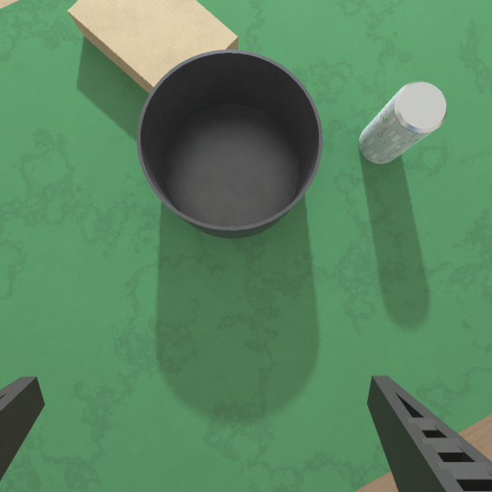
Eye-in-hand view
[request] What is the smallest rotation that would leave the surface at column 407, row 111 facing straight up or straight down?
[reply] 0 degrees
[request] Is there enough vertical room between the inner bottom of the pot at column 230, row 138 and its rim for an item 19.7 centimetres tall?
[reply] nope
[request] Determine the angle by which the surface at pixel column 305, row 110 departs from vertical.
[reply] 0 degrees
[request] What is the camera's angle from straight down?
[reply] 4 degrees
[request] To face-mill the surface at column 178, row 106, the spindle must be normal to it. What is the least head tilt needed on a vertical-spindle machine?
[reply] 89 degrees
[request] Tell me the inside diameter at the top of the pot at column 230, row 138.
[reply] 21.2 centimetres
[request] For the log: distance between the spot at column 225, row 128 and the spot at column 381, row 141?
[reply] 23.0 centimetres
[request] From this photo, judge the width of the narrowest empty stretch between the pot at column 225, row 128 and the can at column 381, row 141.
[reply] 9.2 centimetres
